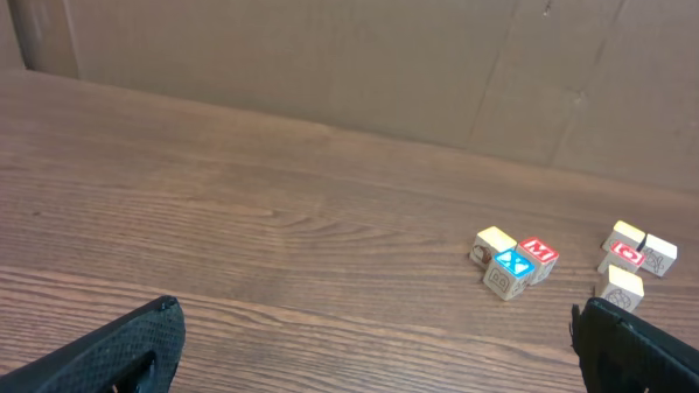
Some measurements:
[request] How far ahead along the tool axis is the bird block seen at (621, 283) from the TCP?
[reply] 7.9 inches
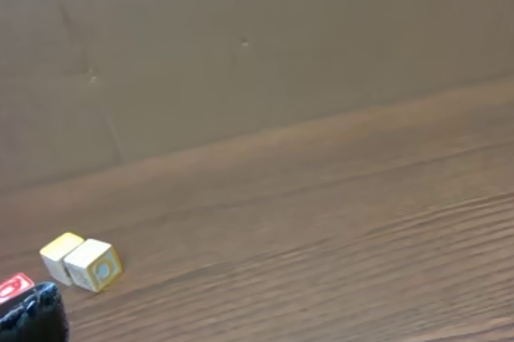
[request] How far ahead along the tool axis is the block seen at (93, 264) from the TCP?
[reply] 9.5 inches
